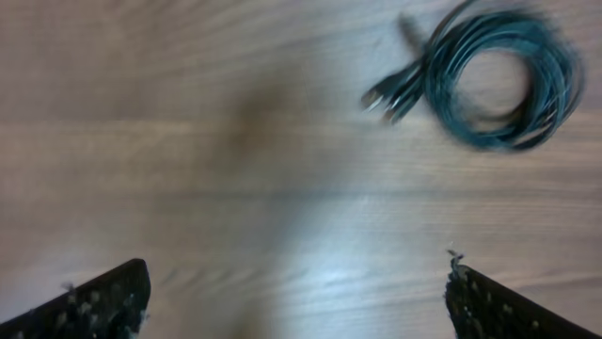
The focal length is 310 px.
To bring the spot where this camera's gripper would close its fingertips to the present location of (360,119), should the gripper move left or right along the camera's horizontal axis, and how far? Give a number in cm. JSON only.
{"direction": "right", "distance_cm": 5.3}

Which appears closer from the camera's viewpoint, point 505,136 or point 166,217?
point 505,136

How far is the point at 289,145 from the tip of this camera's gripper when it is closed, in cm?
20.0

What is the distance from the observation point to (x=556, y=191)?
28.1 centimetres

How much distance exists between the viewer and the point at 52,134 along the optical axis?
299 mm

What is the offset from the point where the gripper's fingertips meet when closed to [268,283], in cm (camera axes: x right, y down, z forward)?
(-3.6, 8.9, 23.6)

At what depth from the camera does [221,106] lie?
11.04 inches

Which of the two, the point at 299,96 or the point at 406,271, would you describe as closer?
the point at 299,96

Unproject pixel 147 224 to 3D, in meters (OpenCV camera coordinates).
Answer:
(-0.163, 0.057, 0.321)

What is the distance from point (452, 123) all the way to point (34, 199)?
426mm

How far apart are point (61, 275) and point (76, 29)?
0.881 feet

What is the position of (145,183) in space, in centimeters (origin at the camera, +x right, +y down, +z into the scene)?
(-15.8, 1.3, 30.7)

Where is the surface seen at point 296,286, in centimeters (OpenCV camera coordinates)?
(-0.6, 12.6, 33.0)

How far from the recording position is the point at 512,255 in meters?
0.303

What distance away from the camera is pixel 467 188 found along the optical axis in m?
0.286

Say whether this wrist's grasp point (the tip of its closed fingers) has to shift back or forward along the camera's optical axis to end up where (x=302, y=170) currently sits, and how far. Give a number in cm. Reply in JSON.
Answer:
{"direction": "forward", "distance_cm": 19.7}

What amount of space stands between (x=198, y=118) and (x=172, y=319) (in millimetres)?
239

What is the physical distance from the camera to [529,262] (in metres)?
0.303

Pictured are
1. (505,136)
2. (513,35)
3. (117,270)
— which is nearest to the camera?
(117,270)

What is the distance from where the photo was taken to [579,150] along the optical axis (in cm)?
26.9

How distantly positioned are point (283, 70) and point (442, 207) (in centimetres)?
19.7

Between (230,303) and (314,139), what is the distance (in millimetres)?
208

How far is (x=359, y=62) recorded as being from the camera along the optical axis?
26.2 centimetres

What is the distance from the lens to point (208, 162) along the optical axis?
0.972 feet

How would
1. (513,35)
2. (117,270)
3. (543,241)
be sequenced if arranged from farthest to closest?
(543,241) > (513,35) > (117,270)

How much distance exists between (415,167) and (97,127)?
30.7cm
